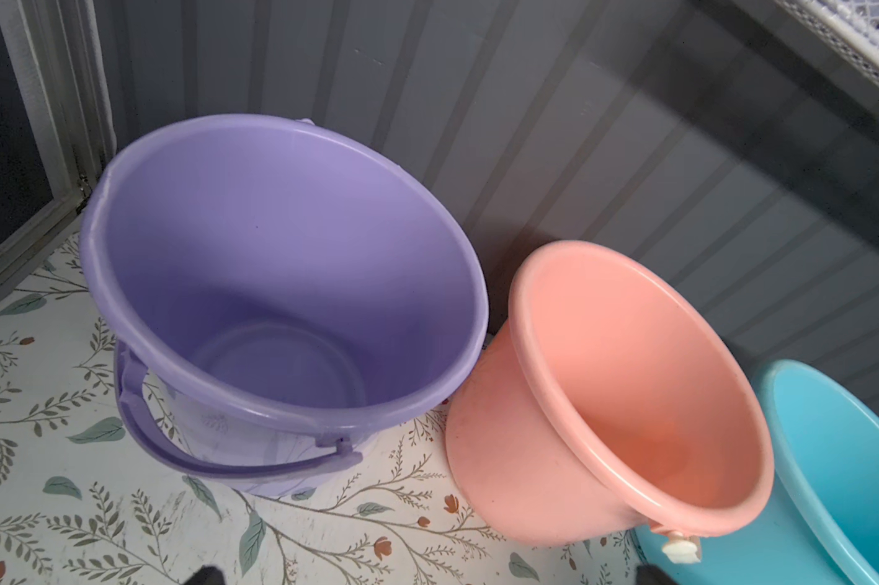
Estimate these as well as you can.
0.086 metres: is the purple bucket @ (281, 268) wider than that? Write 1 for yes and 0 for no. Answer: 1
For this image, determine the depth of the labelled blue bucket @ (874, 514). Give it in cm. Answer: Roughly 38.7 centimetres.
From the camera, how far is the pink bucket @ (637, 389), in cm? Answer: Roughly 39.1 centimetres.
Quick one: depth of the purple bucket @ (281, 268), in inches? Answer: Roughly 13.5 inches.
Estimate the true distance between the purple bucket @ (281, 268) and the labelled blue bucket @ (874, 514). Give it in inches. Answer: Roughly 22.6 inches.
